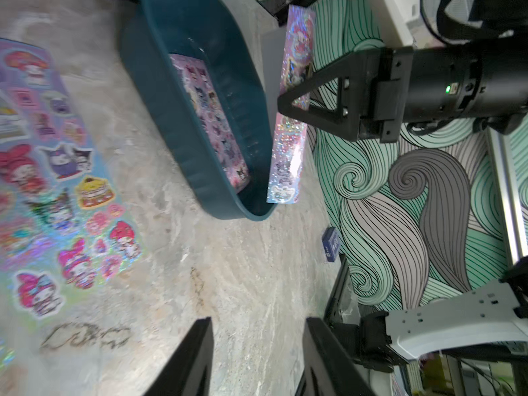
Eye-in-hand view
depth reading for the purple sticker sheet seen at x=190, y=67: 11.7 inches
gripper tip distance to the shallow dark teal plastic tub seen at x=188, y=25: 13.2 inches
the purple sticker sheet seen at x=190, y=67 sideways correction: left 3.6 inches
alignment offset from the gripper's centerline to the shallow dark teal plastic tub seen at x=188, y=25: left 3.5 inches / up 5.7 inches
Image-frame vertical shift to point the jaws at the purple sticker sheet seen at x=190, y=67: up
